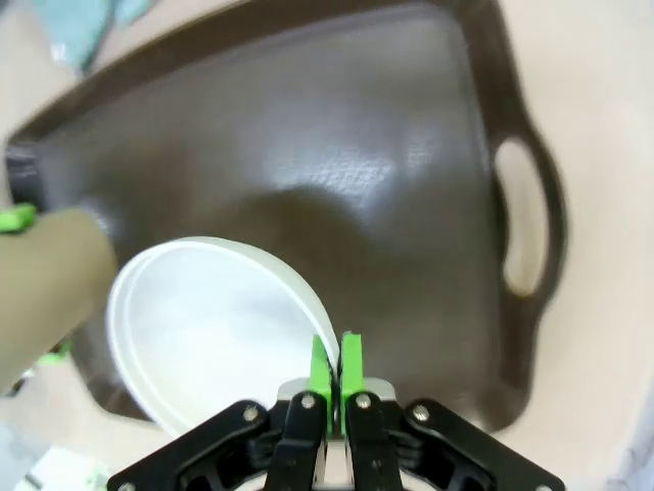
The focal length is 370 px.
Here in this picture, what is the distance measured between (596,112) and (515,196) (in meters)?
0.07

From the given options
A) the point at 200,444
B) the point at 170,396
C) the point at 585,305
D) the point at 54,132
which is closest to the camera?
the point at 200,444

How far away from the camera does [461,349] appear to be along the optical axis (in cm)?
22.5

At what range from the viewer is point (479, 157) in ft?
0.60

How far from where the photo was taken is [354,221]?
20.9cm

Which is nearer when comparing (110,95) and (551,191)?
(551,191)

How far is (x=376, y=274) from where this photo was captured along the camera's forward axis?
0.22 metres

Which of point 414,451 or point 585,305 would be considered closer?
point 414,451

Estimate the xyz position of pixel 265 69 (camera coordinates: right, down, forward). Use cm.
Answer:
(-3.5, -10.4, 19.0)

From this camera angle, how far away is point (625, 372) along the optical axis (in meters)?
0.21

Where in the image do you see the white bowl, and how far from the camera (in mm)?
(209, 321), 176 mm

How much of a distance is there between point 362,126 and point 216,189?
0.320 feet

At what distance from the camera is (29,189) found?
0.25 m

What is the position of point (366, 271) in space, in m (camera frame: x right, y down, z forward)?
(0.023, 0.011, 0.219)

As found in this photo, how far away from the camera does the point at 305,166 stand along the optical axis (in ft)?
0.66

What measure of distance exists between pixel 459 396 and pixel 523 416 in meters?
0.06

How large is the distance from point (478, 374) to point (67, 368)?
16.74 inches

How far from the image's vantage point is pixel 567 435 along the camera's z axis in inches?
9.23
